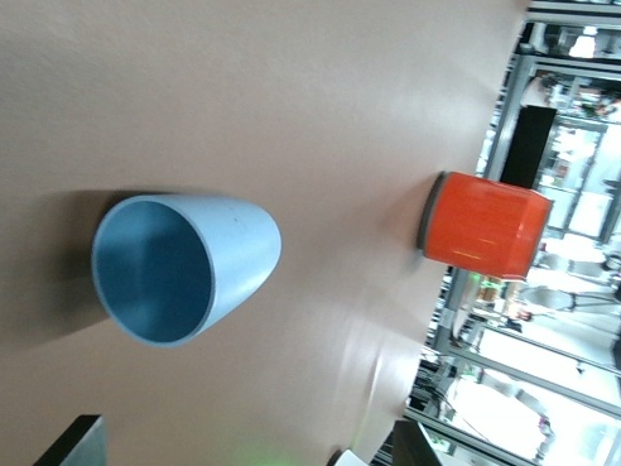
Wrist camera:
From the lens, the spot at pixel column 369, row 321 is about 80.1 centimetres away.
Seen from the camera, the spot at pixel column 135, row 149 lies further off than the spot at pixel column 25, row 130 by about 5.8 centimetres.
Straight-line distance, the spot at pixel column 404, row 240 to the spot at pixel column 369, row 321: 15.7 centimetres.
